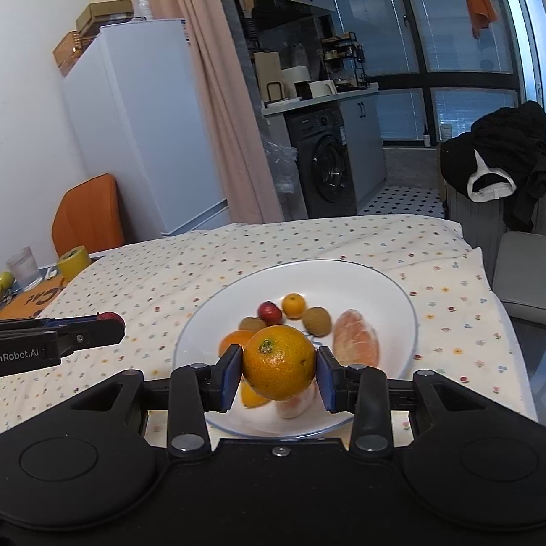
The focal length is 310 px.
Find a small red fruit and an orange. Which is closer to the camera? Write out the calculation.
Small red fruit: at (270, 313), depth ≈ 29.5 cm
Orange: at (279, 364), depth ≈ 12.6 cm
Depths: 12.6 < 29.5
Answer: orange
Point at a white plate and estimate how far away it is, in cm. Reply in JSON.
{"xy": [335, 285], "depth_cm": 31.2}
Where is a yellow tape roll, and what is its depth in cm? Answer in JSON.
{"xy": [77, 258], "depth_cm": 57.7}
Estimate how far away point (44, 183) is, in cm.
108.2
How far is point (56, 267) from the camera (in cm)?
68.0
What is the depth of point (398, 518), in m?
0.036
